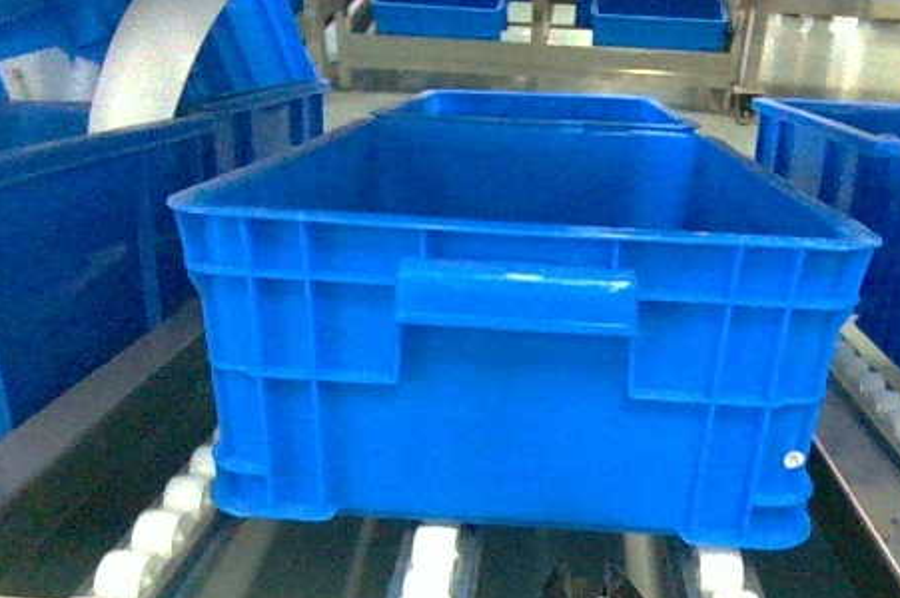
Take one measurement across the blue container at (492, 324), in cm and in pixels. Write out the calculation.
Actual size: about 28.9 cm
Opposite edges: (204, 308), (833, 345)
Size in the image = sqrt((833 - 204)^2 + (345 - 308)^2) = 630 px
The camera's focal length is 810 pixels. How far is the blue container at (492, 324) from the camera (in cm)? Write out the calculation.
Depth = focal length * actual size / size in the image = 810 * 28.9 / 630 = 37.2 cm
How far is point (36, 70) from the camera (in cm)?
76.2
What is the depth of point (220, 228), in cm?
34.9
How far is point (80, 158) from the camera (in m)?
0.508
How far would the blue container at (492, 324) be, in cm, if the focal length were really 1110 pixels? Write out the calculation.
Depth = focal length * actual size / size in the image = 1110 * 28.9 / 630 = 50.9 cm
